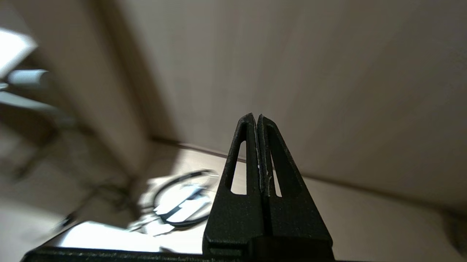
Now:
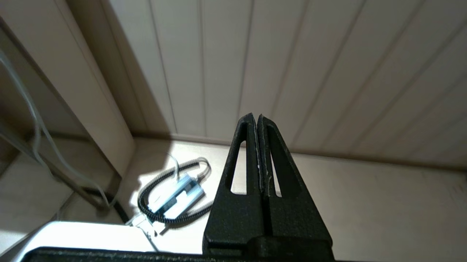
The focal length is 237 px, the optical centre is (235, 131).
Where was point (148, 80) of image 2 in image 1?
[172, 111]
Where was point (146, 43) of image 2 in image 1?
[175, 90]
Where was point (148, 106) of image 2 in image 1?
[168, 125]
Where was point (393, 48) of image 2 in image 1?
[380, 137]
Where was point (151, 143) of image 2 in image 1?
[166, 151]
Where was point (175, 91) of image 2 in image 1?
[194, 122]
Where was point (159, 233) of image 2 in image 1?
[164, 233]
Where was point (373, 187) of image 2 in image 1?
[349, 220]
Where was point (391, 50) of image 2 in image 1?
[378, 137]
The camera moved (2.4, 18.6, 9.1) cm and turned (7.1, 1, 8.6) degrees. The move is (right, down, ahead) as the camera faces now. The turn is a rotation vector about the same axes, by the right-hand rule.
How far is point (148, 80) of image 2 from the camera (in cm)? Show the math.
Match in image 1: (172, 111)
Lens distortion: small
With the camera's turn undone = (172, 111) rotated by (-7.1, -1, -8.6) degrees = (167, 150)
Disparity in y = 150 - 80 = 70 px
Pixels from centre = 150 - 131 = 19 px
Depth = (focal length * move down - pixels from centre * move ahead) / disparity = (237 * 18.6 - 19 * 9.1) / 70 = (4408.2 - 172.9) / 70 = 4235.3 / 70 = 60.5 cm
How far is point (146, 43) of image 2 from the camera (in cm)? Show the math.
Match in image 1: (175, 90)
Lens distortion: small
With the camera's turn undone = (175, 90) rotated by (-7.1, -1, -8.6) degrees = (168, 129)
Disparity in y = 129 - 43 = 86 px
Pixels from centre = 129 - 131 = -2 px
Depth = (focal length * move down - pixels from centre * move ahead) / disparity = (237 * 18.6 - (-2) * 9.1) / 86 = (4408.2 - (-18.2)) / 86 = 4426.4 / 86 = 51.5 cm
